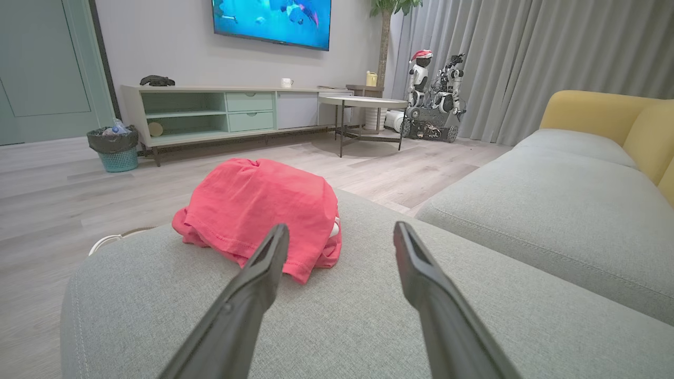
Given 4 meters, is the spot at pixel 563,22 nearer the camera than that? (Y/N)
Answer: Y
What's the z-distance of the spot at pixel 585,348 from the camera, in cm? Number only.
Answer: 23.0
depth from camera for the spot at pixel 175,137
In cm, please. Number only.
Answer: 182.1
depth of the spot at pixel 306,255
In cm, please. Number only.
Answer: 29.1
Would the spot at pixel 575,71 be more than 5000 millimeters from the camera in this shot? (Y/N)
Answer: N
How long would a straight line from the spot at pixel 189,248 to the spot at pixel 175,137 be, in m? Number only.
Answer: 1.831
